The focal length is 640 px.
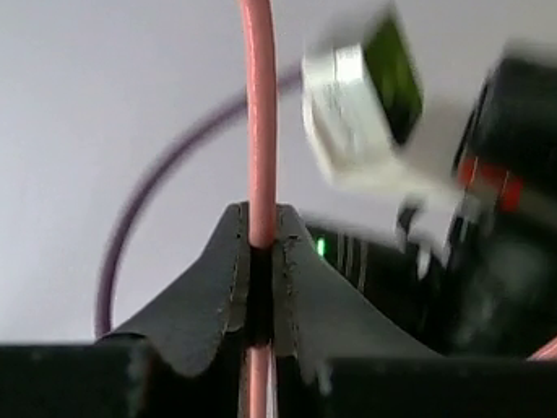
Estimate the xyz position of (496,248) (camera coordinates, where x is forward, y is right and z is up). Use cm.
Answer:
(22.3, 7.4, -1.2)

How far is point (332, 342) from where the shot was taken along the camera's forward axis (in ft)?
0.243

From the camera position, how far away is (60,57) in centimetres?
74.8

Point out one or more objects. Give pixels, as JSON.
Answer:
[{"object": "pink hanger", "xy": [257, 59]}]

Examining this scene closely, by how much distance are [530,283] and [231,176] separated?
0.572 meters

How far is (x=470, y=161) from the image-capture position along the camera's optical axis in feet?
0.700

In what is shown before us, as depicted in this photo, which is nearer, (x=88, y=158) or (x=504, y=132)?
(x=504, y=132)

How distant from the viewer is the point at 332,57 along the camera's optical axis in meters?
0.220

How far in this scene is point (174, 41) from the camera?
75.5 cm

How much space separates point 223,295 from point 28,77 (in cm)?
73.8

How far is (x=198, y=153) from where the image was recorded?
2.517 ft

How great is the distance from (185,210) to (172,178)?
0.139 ft

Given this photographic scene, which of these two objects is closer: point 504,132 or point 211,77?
point 504,132

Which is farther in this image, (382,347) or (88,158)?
(88,158)

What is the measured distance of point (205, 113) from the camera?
2.504ft

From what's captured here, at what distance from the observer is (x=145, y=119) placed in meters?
0.759

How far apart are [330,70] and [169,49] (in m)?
0.577

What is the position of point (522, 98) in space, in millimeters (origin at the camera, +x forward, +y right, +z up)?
(213, 80, 38)
